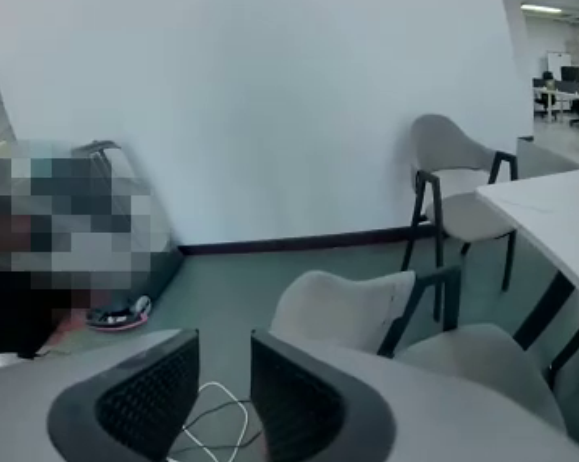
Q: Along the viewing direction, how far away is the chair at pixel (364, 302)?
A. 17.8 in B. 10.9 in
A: A. 17.8 in
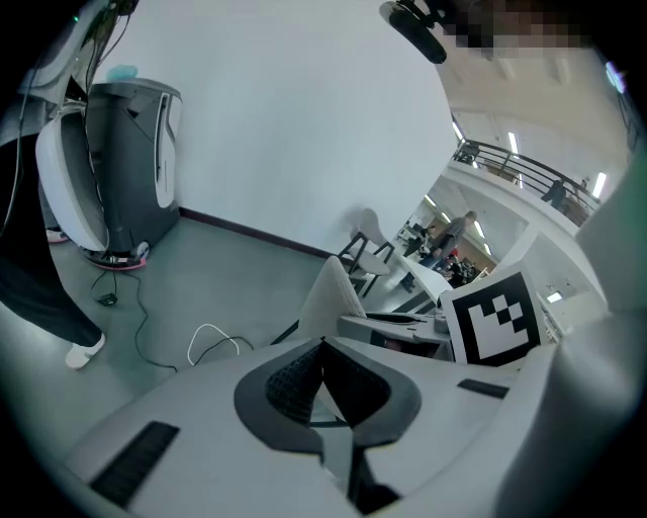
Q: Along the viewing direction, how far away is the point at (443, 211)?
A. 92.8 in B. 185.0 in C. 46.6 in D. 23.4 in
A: B. 185.0 in
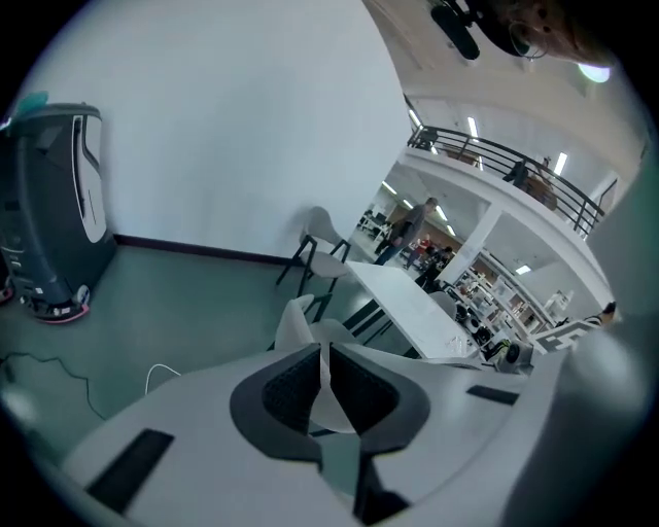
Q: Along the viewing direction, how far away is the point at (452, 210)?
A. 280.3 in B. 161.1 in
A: B. 161.1 in
